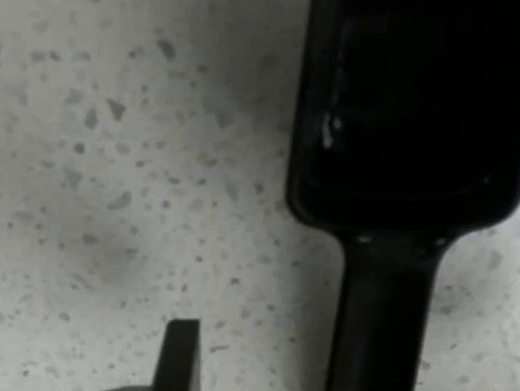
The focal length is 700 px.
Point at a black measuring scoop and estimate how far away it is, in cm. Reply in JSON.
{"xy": [435, 6], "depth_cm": 11.3}
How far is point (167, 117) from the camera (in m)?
0.147
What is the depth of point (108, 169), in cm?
15.4
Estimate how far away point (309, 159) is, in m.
0.129
